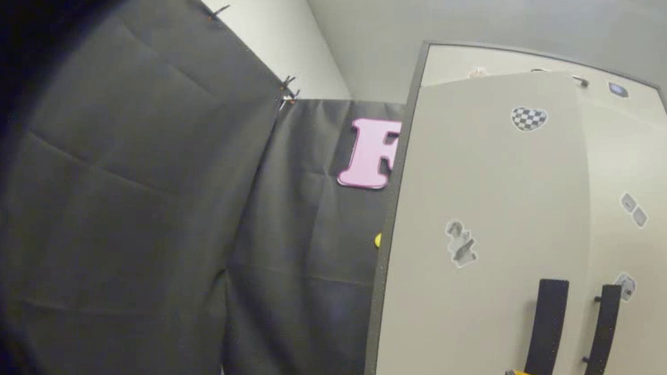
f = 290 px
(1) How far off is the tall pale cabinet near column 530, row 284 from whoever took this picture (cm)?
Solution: 24.7
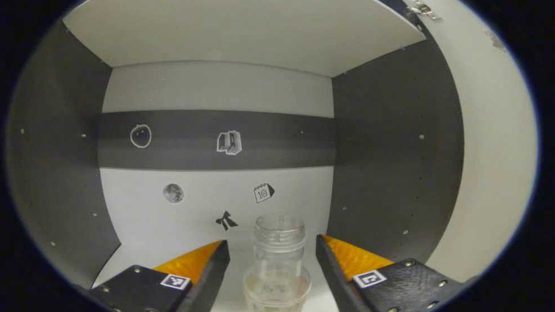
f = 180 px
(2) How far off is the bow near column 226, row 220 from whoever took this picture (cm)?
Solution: 31.7
